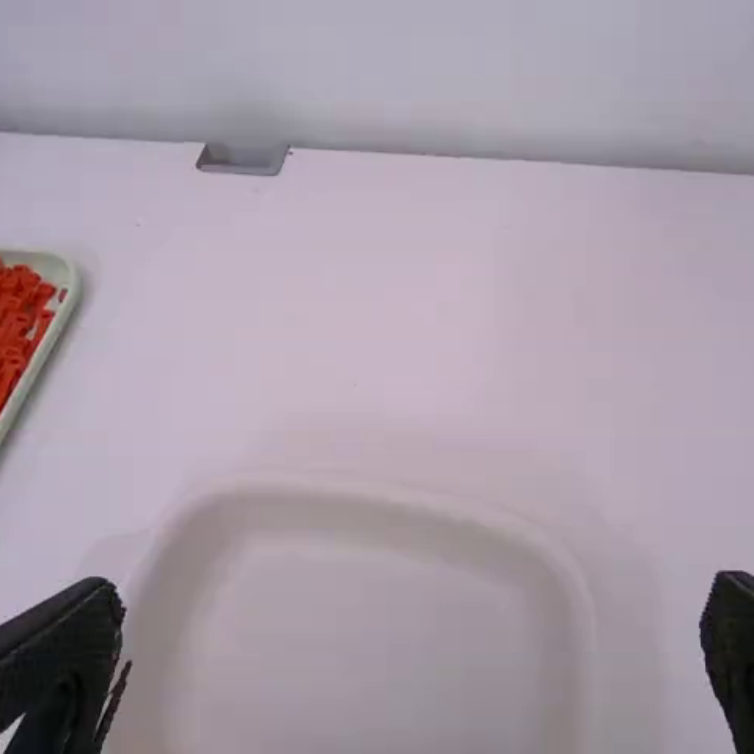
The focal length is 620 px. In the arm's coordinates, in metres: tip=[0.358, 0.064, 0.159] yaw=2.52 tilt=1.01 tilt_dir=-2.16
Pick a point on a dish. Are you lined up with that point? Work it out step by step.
Dish: at (365, 614)
Where the gripper would land, going straight down: (445, 707)
Error right in the image ≈ -0.034 m
Error up in the image ≈ 0.037 m
Image right, in the arm's axes = (cos(yaw), sin(yaw)) = (cos(2.52), sin(2.52)) = (-0.813, 0.582)
Image up, in the arm's axes = (-sin(yaw), cos(yaw)) = (-0.582, -0.813)
Move = error right × image right + error up × image up = -0.034 × (-0.813, 0.582) + 0.037 × (-0.582, -0.813) = (0.006, -0.050) m
Target = tip + move = (0.358, 0.064) + (0.006, -0.050) = (0.364, 0.014) m
Length of the move = √(0.006² + (-0.050)²) = 0.050 m
Lined up (within 0.02 m)? 0.050 ≥ 0.02, so no
